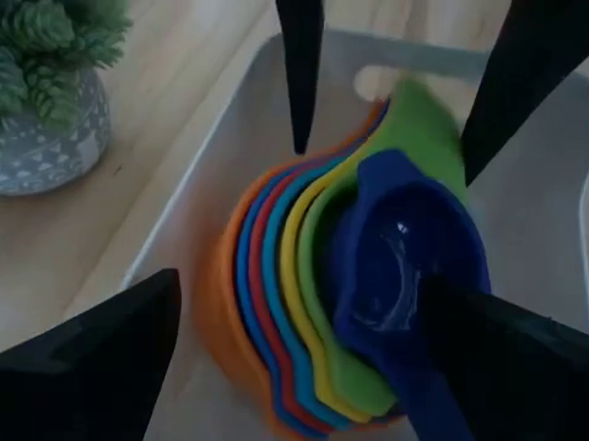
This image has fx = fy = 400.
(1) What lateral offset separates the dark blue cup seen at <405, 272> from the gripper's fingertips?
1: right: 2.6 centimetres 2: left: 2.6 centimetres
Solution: 1: right: 2.6 centimetres
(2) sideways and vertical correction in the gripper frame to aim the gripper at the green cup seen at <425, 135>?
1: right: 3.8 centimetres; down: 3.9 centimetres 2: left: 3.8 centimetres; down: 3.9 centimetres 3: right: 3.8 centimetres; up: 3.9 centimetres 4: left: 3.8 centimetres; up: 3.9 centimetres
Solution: 3: right: 3.8 centimetres; up: 3.9 centimetres
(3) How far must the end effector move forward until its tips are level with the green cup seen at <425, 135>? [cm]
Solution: 3.1 centimetres.
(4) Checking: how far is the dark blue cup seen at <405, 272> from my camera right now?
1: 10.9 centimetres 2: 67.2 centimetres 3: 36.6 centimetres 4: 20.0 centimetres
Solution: 1: 10.9 centimetres
